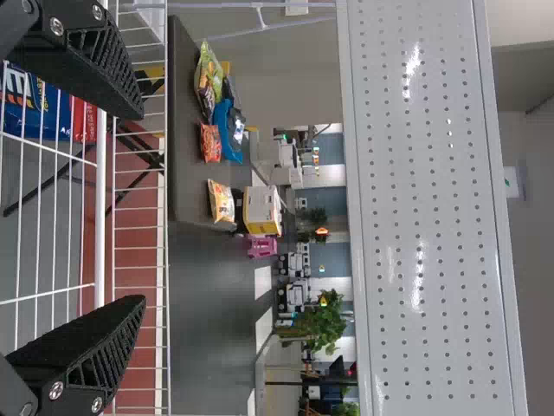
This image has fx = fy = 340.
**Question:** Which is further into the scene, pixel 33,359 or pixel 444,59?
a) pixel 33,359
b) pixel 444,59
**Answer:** b) pixel 444,59

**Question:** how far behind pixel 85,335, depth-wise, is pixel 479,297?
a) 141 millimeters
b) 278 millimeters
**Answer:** b) 278 millimeters

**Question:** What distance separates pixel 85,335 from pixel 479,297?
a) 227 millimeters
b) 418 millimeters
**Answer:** b) 418 millimeters

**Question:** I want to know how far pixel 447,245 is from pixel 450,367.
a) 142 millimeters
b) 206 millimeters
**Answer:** a) 142 millimeters

